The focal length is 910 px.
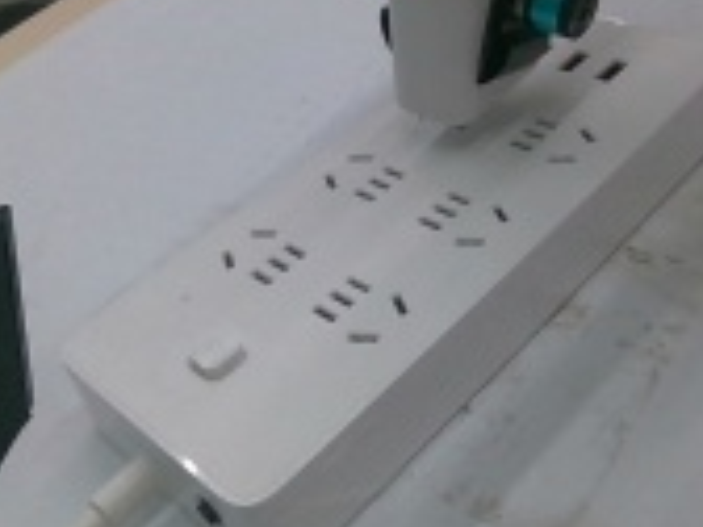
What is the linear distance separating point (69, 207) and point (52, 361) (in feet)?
0.30

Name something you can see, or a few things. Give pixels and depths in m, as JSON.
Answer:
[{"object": "sockets", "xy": [462, 223], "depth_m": 0.250}, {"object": "strip", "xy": [412, 278], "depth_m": 0.237}]

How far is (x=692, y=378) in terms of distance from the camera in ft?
0.76

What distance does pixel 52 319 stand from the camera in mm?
301

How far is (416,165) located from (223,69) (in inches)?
7.02

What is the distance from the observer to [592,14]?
25.1 centimetres

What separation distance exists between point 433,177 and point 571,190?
0.04m

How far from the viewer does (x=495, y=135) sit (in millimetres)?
279

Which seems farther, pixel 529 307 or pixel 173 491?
pixel 529 307

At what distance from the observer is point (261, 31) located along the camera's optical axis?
1.466 feet

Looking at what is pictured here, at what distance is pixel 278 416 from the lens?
208 millimetres

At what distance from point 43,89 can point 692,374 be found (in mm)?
339

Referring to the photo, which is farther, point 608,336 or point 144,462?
point 608,336

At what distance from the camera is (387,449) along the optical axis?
0.712 ft

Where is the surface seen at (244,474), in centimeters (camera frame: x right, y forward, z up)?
(-2.3, 19.7, -4.6)

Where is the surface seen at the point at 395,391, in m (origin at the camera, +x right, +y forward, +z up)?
(0.010, 0.213, -0.030)

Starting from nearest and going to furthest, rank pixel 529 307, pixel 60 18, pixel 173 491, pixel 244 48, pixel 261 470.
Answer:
pixel 261 470, pixel 173 491, pixel 529 307, pixel 244 48, pixel 60 18

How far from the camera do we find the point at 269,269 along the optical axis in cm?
25.0
